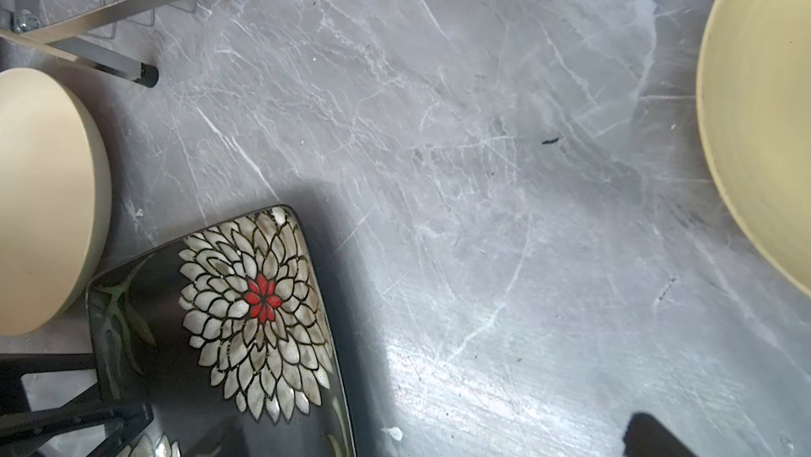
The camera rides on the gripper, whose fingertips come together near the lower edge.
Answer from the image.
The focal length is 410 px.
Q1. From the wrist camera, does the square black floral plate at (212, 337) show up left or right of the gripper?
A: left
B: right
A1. A

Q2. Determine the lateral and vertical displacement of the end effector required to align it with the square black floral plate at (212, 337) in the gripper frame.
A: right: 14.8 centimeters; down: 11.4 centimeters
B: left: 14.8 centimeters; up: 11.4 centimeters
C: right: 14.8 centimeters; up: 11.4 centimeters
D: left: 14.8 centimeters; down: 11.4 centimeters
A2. D

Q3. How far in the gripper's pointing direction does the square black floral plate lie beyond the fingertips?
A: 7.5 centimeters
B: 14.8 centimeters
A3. B

